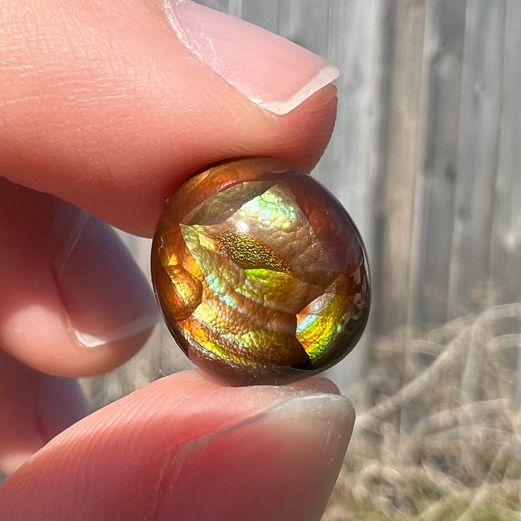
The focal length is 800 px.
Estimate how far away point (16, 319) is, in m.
0.08
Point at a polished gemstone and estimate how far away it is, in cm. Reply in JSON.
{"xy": [259, 273], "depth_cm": 5.3}
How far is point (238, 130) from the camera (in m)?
0.06
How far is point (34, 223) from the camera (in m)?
0.08
